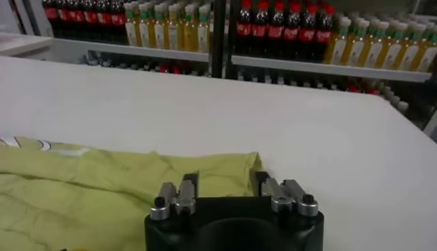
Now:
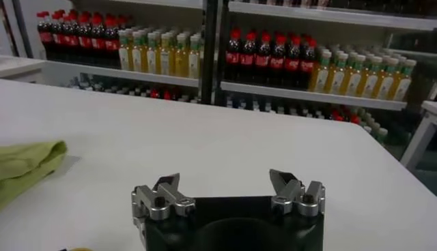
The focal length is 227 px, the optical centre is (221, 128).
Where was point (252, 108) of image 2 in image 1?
[264, 82]
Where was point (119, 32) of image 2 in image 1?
[125, 5]
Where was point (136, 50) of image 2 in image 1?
[143, 24]
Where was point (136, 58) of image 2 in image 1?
[144, 33]
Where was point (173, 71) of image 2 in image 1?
[182, 45]
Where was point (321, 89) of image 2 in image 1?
[338, 61]
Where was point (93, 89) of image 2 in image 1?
[101, 66]
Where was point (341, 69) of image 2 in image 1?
[361, 39]
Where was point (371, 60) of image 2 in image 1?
[395, 27]
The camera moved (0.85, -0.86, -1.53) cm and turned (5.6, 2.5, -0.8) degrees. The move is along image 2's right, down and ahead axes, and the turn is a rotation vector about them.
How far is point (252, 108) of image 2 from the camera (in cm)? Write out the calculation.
In image 1: (264, 82)
Lens distortion: small
Corrected for the turn = (264, 82) rotated by (-5.6, -2.5, 0.8) degrees = (254, 105)
Shift in y = 105 - 108 = -3 px, too small to triangulate
Depth by eye ~ 123.8 cm
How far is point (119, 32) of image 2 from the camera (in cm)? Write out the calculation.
In image 1: (125, 5)
Lens distortion: small
Corrected for the turn = (125, 5) rotated by (-5.6, -2.5, 0.8) degrees = (119, 29)
Shift in y = 29 - 32 = -3 px, too small to triangulate
Depth by eye ~ 110.9 cm
